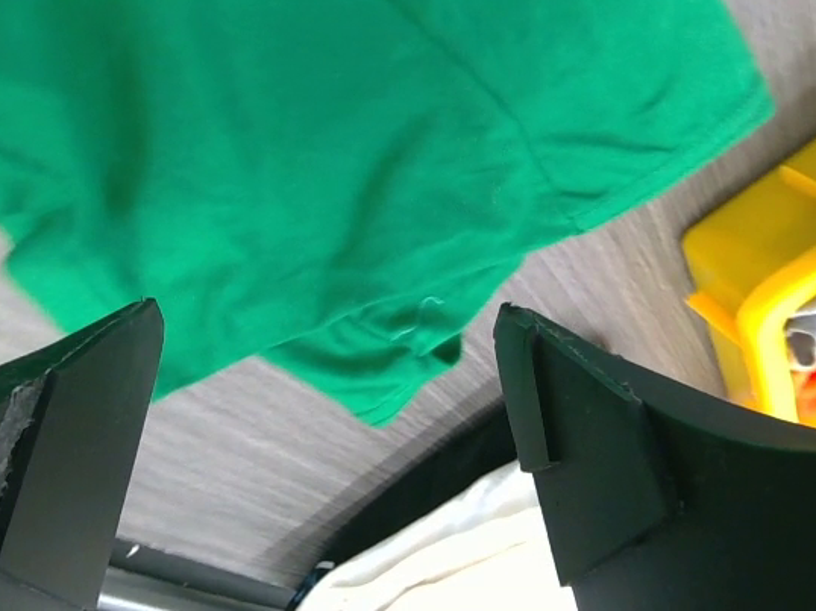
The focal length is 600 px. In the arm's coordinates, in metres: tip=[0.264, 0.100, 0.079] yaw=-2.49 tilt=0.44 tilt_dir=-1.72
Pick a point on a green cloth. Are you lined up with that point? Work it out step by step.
Green cloth: pixel (296, 111)
Spot straight below the gripper: (281, 221)
Offset right in the picture ≈ 0.007 m
Offset up in the picture ≈ 0.035 m
Picture right, in the arm's axes = (cos(yaw), sin(yaw)) = (cos(-2.49), sin(-2.49)) = (-0.795, -0.606)
Picture up, in the arm's axes = (-sin(yaw), cos(yaw)) = (0.606, -0.795)
Move = offset right · picture right + offset up · picture up = 0.007 · (-0.795, -0.606) + 0.035 · (0.606, -0.795) = (0.016, -0.032) m
New position = tip + move = (0.264, 0.100) + (0.016, -0.032) = (0.280, 0.068) m
Length of the move = √(0.016² + (-0.032)²) = 0.036 m
Lined up (within 0.02 m)? 0.036 ≥ 0.02, so no
